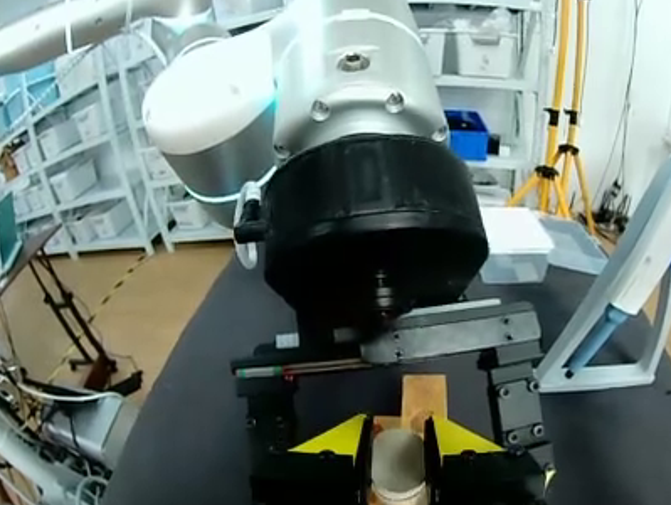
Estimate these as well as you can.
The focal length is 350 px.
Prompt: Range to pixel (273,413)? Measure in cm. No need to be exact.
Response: around 14 cm

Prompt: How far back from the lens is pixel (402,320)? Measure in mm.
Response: around 134 mm

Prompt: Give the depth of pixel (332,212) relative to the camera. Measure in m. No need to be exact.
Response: around 0.08 m

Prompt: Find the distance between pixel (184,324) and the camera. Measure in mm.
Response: around 1717 mm

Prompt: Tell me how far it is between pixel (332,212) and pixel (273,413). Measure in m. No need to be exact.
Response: around 0.10 m

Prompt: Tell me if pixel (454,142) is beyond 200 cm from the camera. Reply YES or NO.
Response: NO

